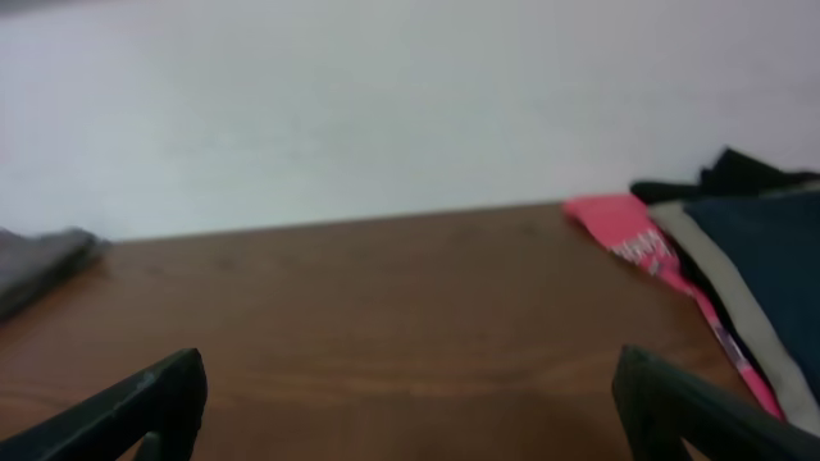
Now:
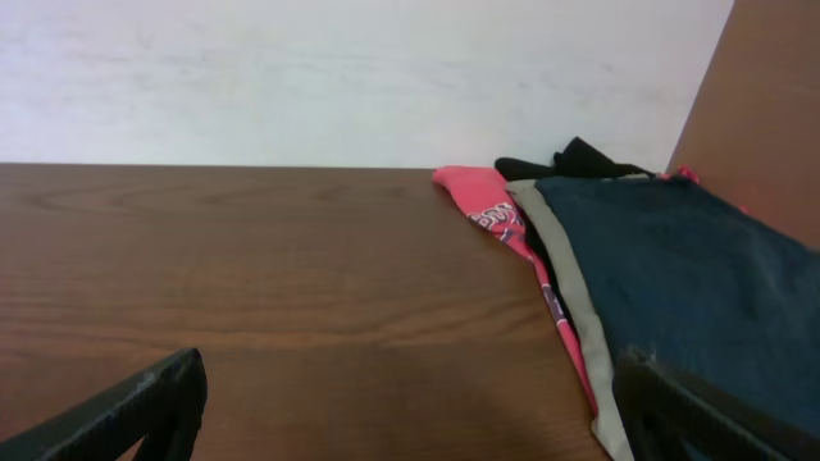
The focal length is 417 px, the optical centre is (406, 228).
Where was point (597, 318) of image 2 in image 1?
[793, 362]
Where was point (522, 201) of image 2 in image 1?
[670, 229]
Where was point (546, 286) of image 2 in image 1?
[717, 325]
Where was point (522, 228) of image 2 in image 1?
[674, 259]
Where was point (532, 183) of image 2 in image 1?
[680, 208]
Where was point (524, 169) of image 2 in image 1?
[666, 191]
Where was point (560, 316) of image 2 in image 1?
[741, 361]
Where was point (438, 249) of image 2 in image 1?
[581, 287]
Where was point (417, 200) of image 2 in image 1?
[549, 236]
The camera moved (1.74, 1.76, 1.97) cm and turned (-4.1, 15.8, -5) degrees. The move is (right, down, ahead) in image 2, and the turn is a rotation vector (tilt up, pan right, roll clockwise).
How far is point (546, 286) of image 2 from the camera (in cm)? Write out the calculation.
Same point in image 1: (717, 325)
Lens distortion: small
Without the rotation = (717, 325) rotated by (4.1, -15.8, 5) degrees = (556, 301)
Parallax in y = 301 - 286 = 15 px
Pixels from centre = 301 - 228 = 73 px
Depth = (focal length × move down - pixels from centre × move ahead) / parallax = (417 × 1.76 - 73 × 1.97) / 15 = (733.92 - 143.81) / 15 = 590.11 / 15 = 39.3 cm
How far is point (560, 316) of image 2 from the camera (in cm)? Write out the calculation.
Same point in image 1: (741, 361)
Lens distortion: small
Without the rotation = (741, 361) rotated by (4.1, -15.8, 5) degrees = (570, 331)
Parallax in y = 331 - 316 = 15 px
Pixels from centre = 331 - 228 = 103 px
Depth = (focal length × move down - pixels from centre × move ahead) / parallax = (417 × 1.76 - 103 × 1.97) / 15 = (733.92 - 202.91) / 15 = 531.01 / 15 = 35.4 cm
